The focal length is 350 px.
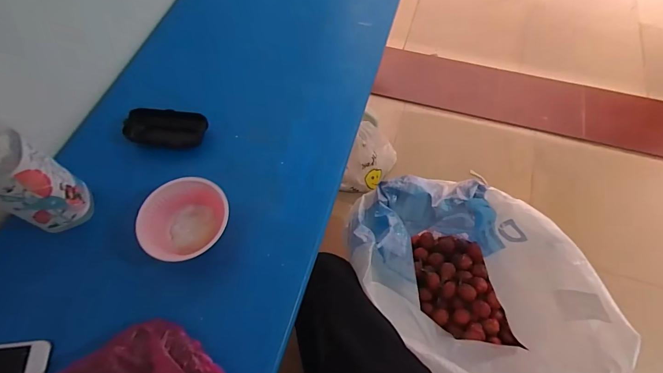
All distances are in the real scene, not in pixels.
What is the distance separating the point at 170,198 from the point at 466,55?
57.88 inches

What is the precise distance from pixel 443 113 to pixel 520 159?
1.097 feet

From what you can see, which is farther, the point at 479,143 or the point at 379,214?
the point at 479,143

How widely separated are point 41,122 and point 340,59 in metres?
0.438

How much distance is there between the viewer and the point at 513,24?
1.659m

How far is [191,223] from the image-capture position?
1.473 feet

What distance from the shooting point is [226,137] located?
1.688ft

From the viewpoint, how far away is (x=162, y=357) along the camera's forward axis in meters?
0.360

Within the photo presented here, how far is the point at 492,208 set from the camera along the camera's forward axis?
74.5 centimetres

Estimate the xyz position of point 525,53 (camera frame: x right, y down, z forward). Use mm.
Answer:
(855, -585, 1540)

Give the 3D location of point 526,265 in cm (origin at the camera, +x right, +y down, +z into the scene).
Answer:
(40.8, 16.5, 72.6)

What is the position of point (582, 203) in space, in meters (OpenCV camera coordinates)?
(0.868, 0.059, 1.199)

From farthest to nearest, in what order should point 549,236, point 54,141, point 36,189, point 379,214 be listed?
point 379,214 > point 549,236 > point 54,141 > point 36,189

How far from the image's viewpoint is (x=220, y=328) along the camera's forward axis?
0.403 meters

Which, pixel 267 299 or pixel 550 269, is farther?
pixel 550 269

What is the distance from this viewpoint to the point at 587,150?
1.254 metres

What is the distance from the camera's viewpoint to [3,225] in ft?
1.618

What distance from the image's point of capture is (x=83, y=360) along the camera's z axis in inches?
14.34

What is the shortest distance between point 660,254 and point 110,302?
65.93 inches

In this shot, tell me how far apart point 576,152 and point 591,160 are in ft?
0.179

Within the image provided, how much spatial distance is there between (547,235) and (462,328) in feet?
1.114

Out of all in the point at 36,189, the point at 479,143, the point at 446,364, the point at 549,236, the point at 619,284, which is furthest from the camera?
the point at 479,143

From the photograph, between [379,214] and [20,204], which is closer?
[20,204]
